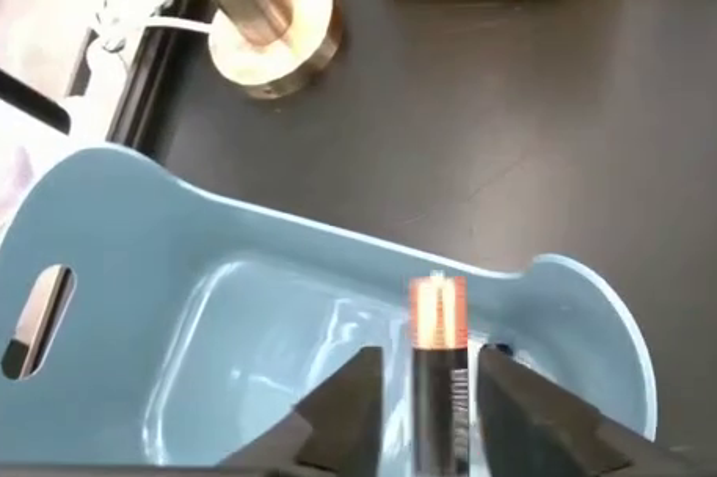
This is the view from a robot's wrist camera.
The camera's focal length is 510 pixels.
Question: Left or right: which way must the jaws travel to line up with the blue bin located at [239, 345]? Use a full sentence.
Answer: Relative to the gripper, the blue bin located at [239, 345] is on the left.

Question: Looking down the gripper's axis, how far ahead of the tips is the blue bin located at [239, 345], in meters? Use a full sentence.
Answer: Along where the gripper points, the separation between its tips and the blue bin located at [239, 345] is 0.205 meters.

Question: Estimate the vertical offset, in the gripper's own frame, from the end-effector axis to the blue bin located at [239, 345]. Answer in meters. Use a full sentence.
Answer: The up/down offset of the blue bin located at [239, 345] from the tool axis, in the gripper frame, is 0.095 meters down.

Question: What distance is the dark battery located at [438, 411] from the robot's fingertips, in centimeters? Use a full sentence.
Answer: Measured at the fingertips, my distance to the dark battery located at [438, 411] is 0.9 centimeters.

